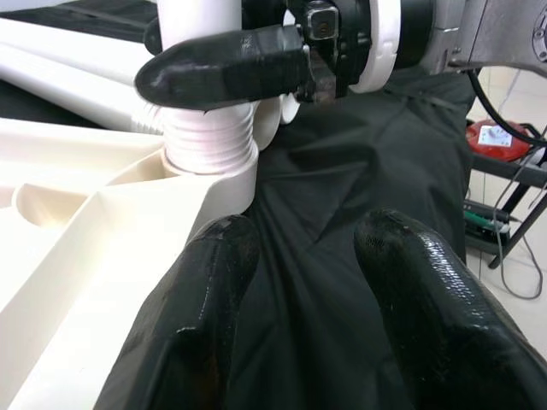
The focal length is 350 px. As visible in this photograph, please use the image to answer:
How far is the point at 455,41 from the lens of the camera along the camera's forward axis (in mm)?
153

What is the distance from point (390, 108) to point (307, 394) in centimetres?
28.3

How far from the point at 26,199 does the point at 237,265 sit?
0.482 ft

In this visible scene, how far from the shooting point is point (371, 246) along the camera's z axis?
0.296ft

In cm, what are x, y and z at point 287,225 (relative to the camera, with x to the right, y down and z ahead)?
(0.5, 1.2, 20.6)

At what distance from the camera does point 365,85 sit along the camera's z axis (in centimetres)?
16.2

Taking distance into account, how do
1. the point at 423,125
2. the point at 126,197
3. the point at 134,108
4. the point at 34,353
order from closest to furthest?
the point at 34,353
the point at 126,197
the point at 134,108
the point at 423,125

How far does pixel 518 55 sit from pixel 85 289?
0.21 m

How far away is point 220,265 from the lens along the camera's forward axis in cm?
7.0

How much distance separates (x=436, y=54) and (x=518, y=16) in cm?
3.1

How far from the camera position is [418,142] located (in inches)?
11.44

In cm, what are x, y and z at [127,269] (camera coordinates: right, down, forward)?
(-6.9, 3.0, 15.9)

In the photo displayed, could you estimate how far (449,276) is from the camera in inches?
2.51

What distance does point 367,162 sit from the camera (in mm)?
261

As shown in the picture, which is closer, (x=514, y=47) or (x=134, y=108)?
(x=514, y=47)

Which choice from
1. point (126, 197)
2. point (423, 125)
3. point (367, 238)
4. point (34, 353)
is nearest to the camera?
point (367, 238)

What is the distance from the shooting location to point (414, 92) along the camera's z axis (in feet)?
1.26

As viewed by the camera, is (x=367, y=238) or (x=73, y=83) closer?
(x=367, y=238)

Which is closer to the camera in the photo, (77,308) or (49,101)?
(77,308)

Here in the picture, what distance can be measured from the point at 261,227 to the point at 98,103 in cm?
14.9

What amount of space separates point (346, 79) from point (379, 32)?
2.4 centimetres

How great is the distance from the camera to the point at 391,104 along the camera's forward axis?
0.35m

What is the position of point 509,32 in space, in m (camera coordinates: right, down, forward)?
(0.095, -0.071, 0.144)
